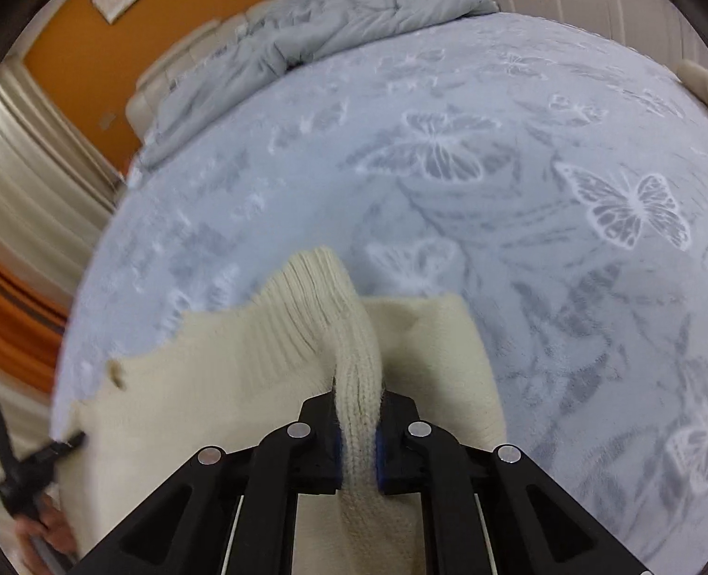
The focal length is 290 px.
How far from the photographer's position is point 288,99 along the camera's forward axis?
0.501m

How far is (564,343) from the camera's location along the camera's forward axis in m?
0.112

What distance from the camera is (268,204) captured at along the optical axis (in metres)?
0.274

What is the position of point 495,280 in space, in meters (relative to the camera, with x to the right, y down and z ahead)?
(0.076, -0.005, 0.144)

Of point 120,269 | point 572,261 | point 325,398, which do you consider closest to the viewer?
point 325,398

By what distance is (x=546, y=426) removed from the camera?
0.319 feet

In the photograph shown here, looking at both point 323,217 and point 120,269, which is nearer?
point 323,217

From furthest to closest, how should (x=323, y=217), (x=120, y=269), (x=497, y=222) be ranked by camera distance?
(x=120, y=269), (x=323, y=217), (x=497, y=222)

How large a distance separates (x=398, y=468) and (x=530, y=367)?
8.6cm

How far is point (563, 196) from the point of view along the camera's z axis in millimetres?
152

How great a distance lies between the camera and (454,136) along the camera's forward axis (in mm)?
225

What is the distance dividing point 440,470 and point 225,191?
15.02 inches

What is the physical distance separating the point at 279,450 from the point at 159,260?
36.6cm

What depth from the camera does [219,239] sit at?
279 millimetres

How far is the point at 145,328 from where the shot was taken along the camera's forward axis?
0.261 metres

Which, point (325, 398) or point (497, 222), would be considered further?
point (497, 222)

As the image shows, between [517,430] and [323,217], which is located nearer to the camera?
[517,430]

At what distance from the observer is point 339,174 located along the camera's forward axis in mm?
252

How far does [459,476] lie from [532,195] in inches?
7.03

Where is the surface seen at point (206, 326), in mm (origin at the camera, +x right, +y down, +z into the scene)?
(-115, 29, 206)

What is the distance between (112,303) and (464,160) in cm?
51.2

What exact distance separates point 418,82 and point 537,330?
368 mm

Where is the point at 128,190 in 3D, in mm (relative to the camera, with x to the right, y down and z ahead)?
(-947, -424, 908)
